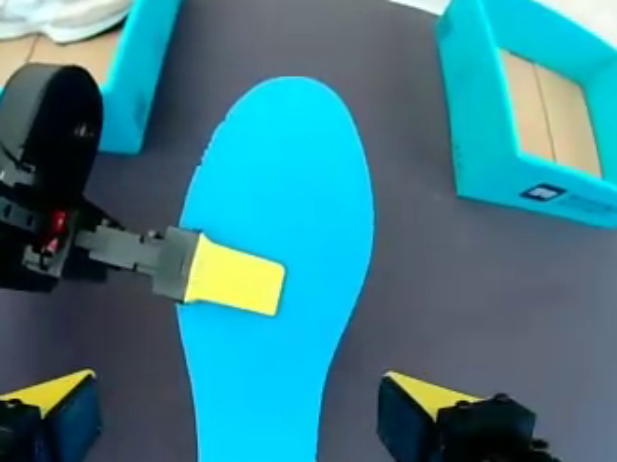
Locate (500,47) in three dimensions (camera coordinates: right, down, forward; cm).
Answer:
(35.2, -31.7, 58.2)

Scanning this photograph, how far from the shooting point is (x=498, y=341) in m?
0.475

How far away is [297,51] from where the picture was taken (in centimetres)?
50.9

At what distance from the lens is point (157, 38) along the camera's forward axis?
1.373ft

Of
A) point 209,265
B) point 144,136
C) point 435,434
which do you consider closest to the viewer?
point 435,434

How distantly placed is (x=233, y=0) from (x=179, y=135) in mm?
244

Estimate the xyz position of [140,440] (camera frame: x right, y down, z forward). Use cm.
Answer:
(-18.1, 24.0, 36.9)

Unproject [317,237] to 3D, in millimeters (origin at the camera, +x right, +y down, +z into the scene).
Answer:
(4, 3, 175)

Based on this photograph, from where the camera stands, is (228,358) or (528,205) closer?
(228,358)

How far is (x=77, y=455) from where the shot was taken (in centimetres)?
7.5

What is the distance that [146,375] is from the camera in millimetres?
387

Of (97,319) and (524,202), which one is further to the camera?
(524,202)

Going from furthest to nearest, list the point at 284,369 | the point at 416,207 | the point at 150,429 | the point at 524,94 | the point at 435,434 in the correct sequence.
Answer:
the point at 524,94
the point at 416,207
the point at 150,429
the point at 284,369
the point at 435,434

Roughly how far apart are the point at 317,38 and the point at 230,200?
0.443 meters

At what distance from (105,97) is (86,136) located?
0.573 ft

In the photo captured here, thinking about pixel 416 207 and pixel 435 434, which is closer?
pixel 435 434

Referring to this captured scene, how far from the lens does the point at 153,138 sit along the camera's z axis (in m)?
0.444

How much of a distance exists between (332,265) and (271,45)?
432 mm

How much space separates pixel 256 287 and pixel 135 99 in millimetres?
323

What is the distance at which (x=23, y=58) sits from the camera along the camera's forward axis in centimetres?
42.5

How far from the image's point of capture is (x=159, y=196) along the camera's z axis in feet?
1.415

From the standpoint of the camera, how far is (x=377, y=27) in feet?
1.797

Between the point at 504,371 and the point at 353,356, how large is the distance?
0.748 feet
